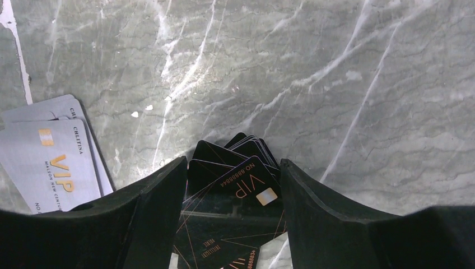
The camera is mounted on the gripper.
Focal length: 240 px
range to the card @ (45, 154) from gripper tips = 12.5 cm
